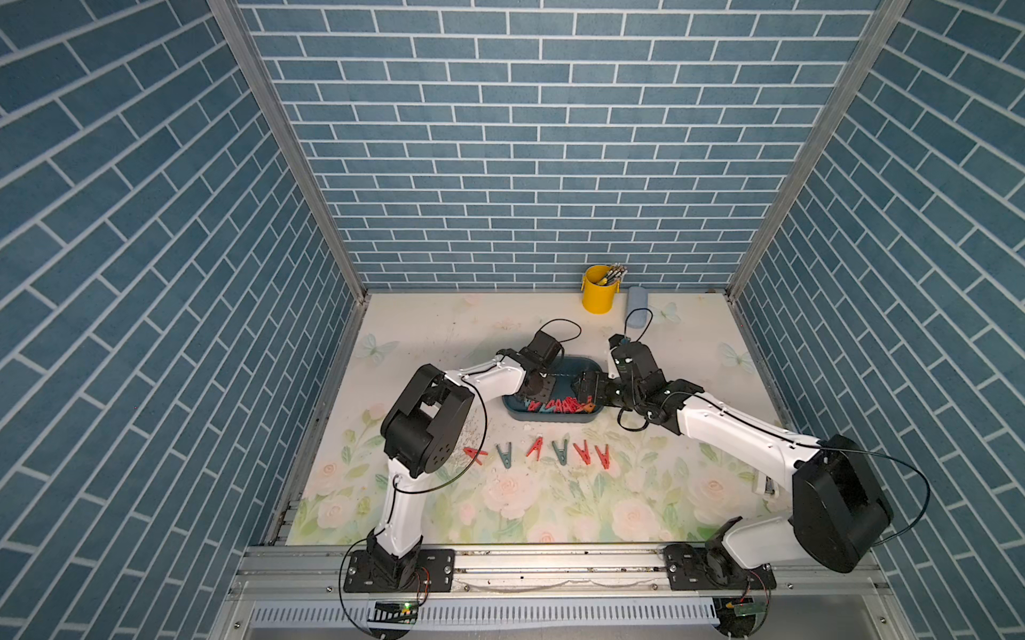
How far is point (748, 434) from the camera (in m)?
0.517
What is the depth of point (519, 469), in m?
0.881
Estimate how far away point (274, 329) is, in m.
0.860
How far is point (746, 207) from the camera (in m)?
1.044
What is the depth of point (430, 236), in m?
1.111
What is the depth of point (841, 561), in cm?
43.3
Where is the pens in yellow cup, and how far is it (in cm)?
(614, 276), 105.4 cm
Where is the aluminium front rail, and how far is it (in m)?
(259, 573), 0.761 m
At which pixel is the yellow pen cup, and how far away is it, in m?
(598, 297), 1.148 m
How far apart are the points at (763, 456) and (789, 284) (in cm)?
69.0
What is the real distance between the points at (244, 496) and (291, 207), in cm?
64.1
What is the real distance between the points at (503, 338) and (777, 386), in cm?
76.7
